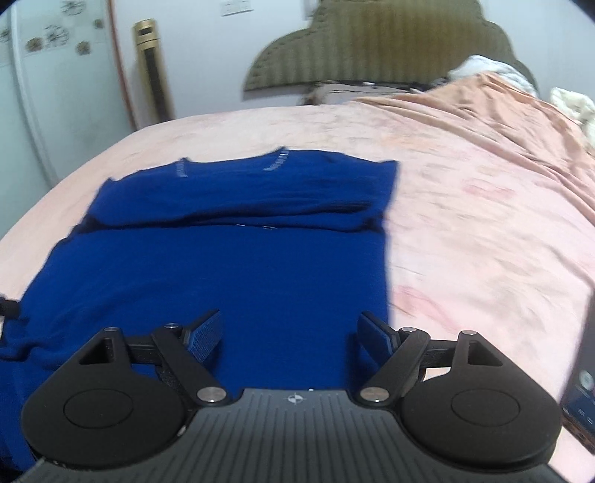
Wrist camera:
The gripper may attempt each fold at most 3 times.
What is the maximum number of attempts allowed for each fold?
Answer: Each fold may be attempted at most 3 times.
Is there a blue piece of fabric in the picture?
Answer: Yes, there is a blue piece of fabric in the picture.
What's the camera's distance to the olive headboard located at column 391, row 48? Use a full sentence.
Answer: The depth of the olive headboard located at column 391, row 48 is 118.6 cm.
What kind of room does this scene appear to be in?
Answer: It appears to be a bedroom.
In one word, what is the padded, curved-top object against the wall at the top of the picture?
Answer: Headboard
